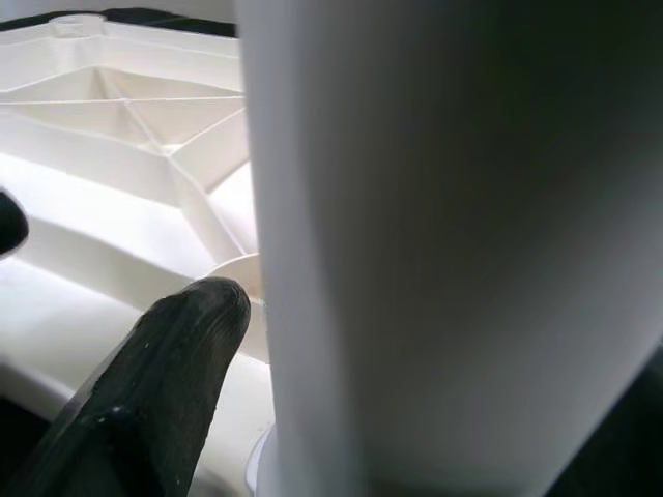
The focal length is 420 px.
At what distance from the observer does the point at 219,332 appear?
0.07m

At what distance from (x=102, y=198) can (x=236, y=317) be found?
0.622ft

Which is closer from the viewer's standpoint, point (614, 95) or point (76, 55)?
point (614, 95)

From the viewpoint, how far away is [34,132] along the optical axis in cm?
26.3

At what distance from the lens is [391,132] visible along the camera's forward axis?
0.06 m

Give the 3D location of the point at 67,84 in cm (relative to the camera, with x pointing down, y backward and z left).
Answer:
(-13.1, -34.2, 21.6)

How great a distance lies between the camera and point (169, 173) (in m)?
0.23

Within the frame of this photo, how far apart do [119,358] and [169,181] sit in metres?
0.18

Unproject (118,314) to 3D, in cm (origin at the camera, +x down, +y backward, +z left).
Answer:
(2.6, -15.6, 7.9)

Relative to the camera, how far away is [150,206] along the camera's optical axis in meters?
0.23

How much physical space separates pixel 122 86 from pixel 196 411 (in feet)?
1.14

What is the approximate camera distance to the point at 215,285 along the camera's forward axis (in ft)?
0.27

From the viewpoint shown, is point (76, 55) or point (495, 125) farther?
point (76, 55)

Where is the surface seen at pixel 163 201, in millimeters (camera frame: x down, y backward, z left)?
(-23, -229, 93)

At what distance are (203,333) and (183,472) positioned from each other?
21 millimetres

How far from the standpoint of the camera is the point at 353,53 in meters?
0.06

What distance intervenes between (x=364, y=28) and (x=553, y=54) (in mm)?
26

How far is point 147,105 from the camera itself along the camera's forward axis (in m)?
0.29

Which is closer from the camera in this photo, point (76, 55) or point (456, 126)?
point (456, 126)

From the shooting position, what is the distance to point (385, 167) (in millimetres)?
61

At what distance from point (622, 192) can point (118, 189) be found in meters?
0.24
